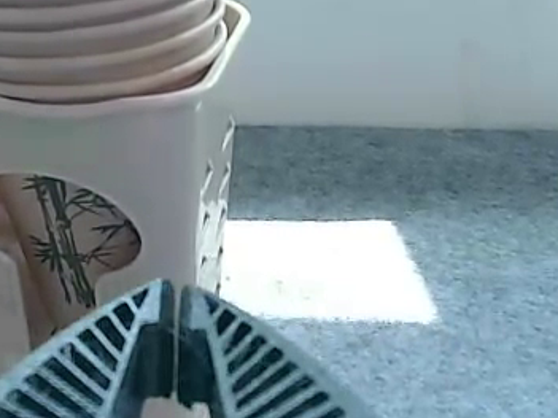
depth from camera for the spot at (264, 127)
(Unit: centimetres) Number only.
49.4

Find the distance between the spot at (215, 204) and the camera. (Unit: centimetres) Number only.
21.4

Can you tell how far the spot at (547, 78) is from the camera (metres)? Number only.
0.504

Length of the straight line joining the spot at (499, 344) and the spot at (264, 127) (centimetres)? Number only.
22.3

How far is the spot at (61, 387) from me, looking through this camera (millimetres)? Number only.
101

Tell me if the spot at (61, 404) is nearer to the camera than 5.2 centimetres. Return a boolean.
false

